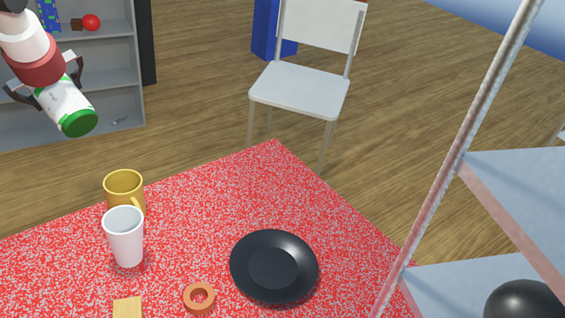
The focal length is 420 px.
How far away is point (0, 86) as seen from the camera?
6.645 ft

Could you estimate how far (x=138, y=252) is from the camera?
77.0cm

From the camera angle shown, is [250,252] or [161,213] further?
[161,213]

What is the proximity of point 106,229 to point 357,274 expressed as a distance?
48.3cm

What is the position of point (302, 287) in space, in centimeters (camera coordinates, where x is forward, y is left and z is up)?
(78.4, -3.9, -24.2)

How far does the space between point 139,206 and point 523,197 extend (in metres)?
0.702

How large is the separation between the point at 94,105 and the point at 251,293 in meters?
1.974

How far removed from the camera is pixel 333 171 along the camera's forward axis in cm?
230.3

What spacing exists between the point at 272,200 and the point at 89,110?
431 mm

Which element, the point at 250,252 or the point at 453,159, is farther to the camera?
the point at 250,252

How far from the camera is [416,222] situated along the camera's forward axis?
1.049 ft

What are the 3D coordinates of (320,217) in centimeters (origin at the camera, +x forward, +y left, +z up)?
(94.6, -8.7, -13.4)

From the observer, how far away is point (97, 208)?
0.886m

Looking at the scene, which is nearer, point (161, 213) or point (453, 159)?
point (453, 159)

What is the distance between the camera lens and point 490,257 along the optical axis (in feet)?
1.259

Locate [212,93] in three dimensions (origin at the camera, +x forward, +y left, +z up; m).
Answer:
(2.773, 0.465, 0.440)

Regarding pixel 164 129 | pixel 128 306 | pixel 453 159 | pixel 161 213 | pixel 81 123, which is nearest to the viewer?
pixel 453 159

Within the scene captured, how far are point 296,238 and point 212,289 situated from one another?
0.208 m

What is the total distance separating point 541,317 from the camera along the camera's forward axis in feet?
0.895

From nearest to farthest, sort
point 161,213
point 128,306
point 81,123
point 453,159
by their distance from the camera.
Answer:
1. point 453,159
2. point 128,306
3. point 81,123
4. point 161,213

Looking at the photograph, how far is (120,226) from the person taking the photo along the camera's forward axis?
0.777 meters

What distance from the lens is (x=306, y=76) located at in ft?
7.050

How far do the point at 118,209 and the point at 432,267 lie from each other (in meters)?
0.581
